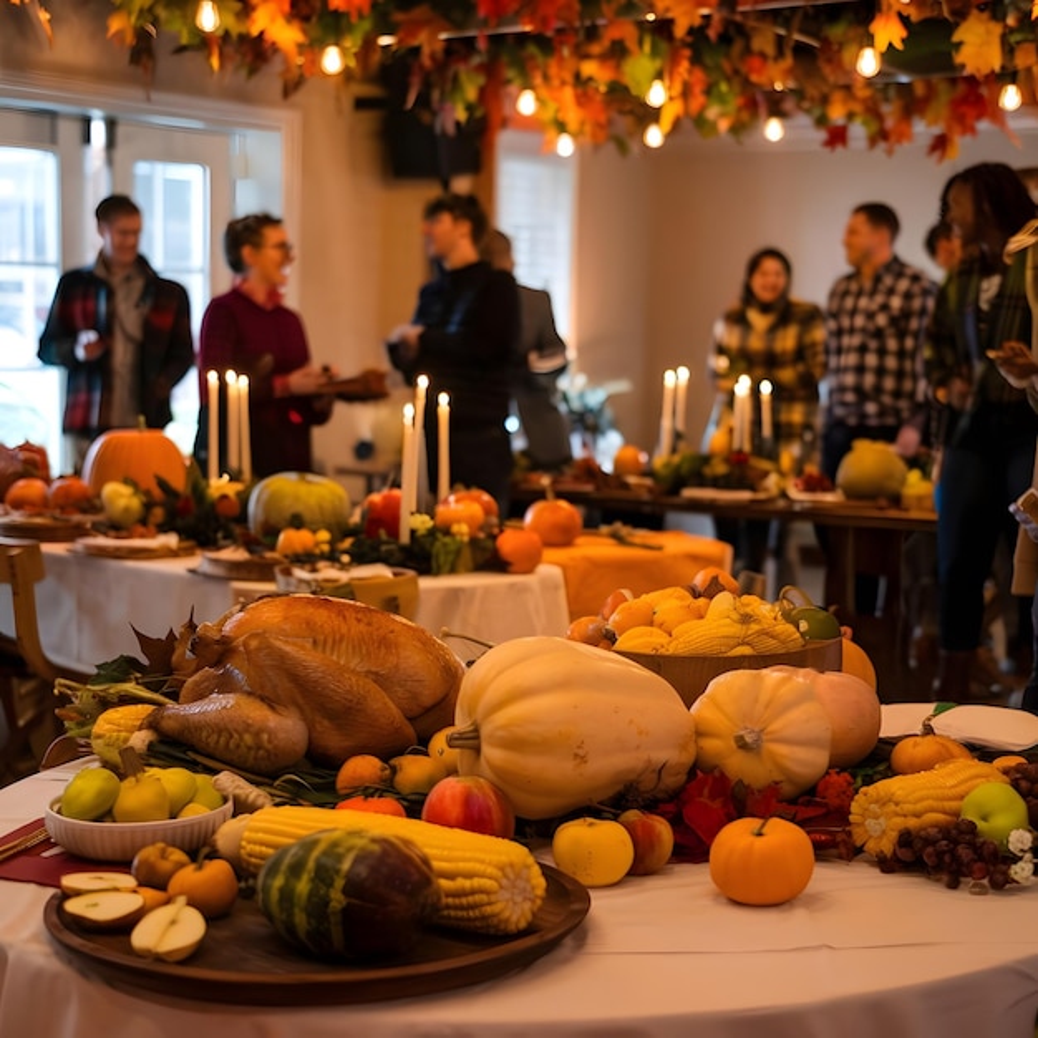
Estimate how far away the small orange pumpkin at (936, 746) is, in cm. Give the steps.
Opposite edges: (890, 769), (967, 747)
Actual span ~ 8.5 cm
Apparent span = sqrt((967 - 890)**2 + (769 - 747)**2) = 80 px
Focal length ~ 1700 px
Distance from the camera = focal length * actual span / apparent span = 1700 * 8.5 / 80 = 180.6 cm
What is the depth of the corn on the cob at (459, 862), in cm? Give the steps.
Opposite edges: (241, 831), (544, 897)
Actual span ~ 25.8 cm
Apparent span = sqrt((544 - 241)**2 + (897 - 831)**2) = 310 px
Distance from the camera = focal length * actual span / apparent span = 1700 * 25.8 / 310 = 141.5 cm
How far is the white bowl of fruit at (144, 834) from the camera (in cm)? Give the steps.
Opposite edges: (46, 810), (229, 817)
Actual span ~ 16.7 cm
Apparent span = sqrt((229 - 46)**2 + (817 - 810)**2) = 183 px
Distance from the camera = focal length * actual span / apparent span = 1700 * 16.7 / 183 = 155.1 cm
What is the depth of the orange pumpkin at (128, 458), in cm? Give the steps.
Opposite edges: (84, 463), (187, 468)
Actual span ~ 26.1 cm
Apparent span = sqrt((187 - 84)**2 + (468 - 463)**2) = 103 px
Distance from the camera = focal length * actual span / apparent span = 1700 * 26.1 / 103 = 430.8 cm
